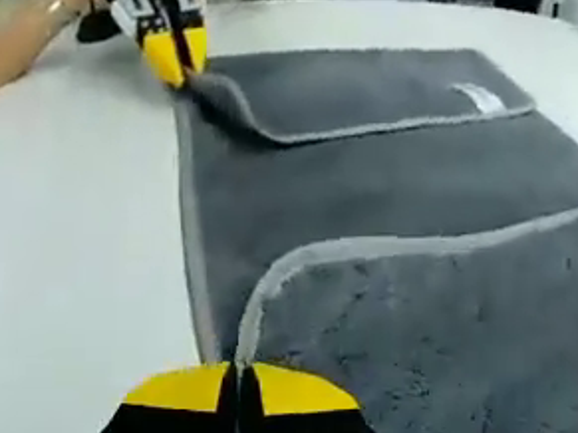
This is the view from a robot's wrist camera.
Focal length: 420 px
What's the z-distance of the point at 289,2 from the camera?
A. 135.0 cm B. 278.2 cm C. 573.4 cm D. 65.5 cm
D
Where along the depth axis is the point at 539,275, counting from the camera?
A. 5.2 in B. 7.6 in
B
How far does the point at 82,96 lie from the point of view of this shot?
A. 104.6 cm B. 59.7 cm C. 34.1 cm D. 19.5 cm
C
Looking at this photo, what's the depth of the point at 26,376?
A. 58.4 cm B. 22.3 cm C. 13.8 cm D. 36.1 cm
C
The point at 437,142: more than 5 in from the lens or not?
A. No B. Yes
B
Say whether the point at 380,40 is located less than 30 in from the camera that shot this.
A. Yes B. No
A
